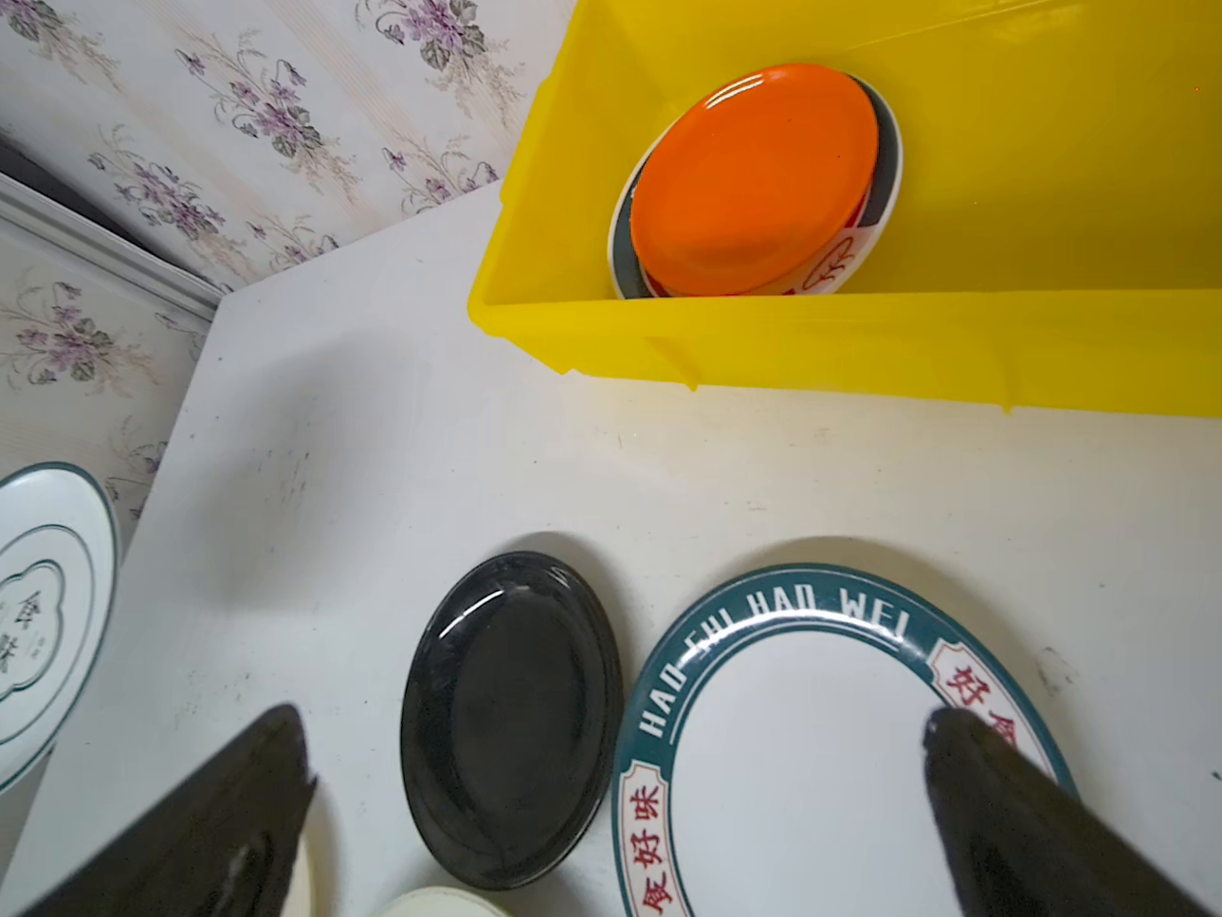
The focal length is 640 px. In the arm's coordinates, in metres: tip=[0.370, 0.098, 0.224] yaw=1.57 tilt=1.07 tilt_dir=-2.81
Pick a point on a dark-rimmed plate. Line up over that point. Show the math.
Dark-rimmed plate: pixel (840, 259)
Going straight down, the gripper lands at: (881, 750)
Offset right in the picture ≈ 0.027 m (measured in the arm's xy plane; from this camera angle, the point appears left of the landing spot)
Offset up in the picture ≈ 0.206 m
Picture right, in the arm's axes = (cos(yaw), sin(yaw)) = (cos(1.57), sin(1.57)) = (0.001, 1.000)
Picture up, in the arm's axes = (-sin(yaw), cos(yaw)) = (-1.000, 0.001)
Move = offset right * picture right + offset up * picture up = 0.027 * (0.001, 1.000) + 0.206 * (-1.000, 0.001) = (-0.206, 0.027) m
Target = tip + move = (0.370, 0.098) + (-0.206, 0.027) = (0.164, 0.125) m
Length of the move = sqrt((-0.206)^2 + 0.027^2) = 0.208 m
Lined up to begin with (within 0.02 m)? 0.208 >= 0.02, so no
